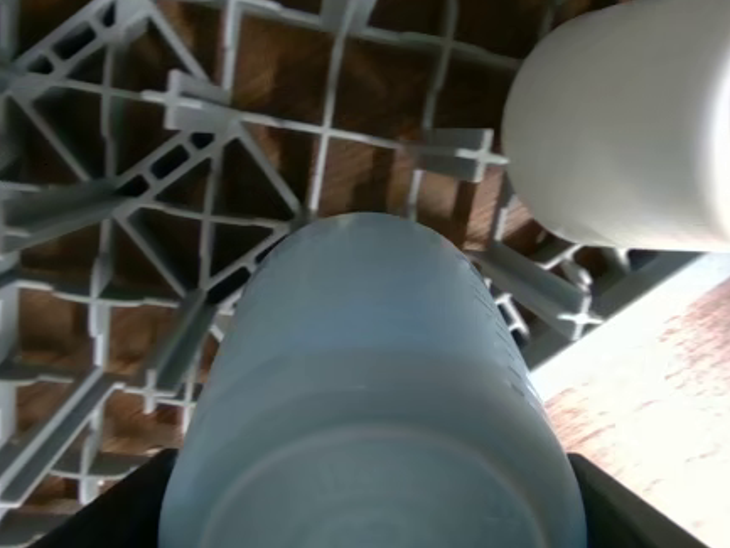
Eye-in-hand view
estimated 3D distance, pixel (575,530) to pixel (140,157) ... 19.3cm
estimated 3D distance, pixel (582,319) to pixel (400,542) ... 14.5cm
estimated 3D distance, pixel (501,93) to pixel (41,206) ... 17.1cm
